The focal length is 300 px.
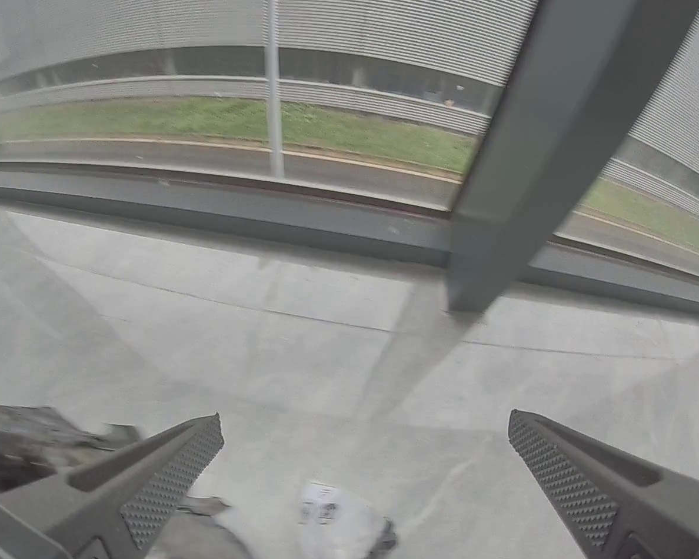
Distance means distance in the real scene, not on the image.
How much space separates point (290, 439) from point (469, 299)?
1.004ft

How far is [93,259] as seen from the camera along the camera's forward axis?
1.469ft

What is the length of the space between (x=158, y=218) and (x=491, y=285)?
569 mm

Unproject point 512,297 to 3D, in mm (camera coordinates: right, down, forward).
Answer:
(277, 33, 477)

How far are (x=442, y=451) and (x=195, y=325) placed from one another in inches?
14.64

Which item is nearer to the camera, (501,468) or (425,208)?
(501,468)

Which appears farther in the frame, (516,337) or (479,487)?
(516,337)

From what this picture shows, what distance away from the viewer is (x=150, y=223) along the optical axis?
1.667ft

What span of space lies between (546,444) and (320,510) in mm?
272

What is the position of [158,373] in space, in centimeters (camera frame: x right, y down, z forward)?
(-25.6, 12.7, 36.1)

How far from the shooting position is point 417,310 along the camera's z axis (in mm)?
452

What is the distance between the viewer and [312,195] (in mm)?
508

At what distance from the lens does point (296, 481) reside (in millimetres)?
311

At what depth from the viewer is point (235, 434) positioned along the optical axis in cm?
33.3

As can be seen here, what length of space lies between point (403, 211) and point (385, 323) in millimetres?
193

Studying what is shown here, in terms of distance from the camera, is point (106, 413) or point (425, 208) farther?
point (425, 208)

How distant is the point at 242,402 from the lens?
35.7cm

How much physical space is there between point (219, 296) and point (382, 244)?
26.3 centimetres

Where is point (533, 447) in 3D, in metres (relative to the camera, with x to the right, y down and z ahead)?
(0.055, 0.051, 0.076)

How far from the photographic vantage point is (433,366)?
405 mm

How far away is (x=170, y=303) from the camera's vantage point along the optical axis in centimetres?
42.2
